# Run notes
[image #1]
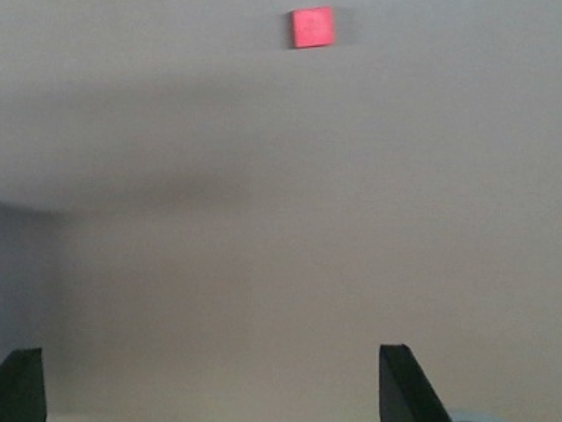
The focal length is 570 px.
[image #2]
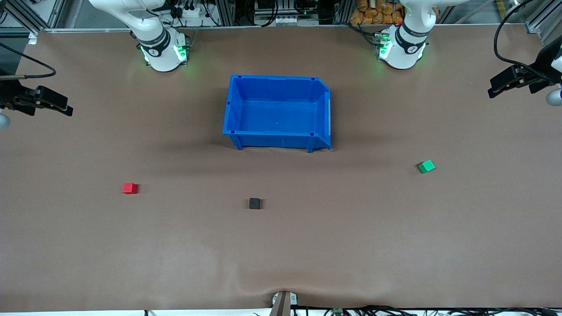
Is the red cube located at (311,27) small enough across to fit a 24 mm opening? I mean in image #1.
Nope.
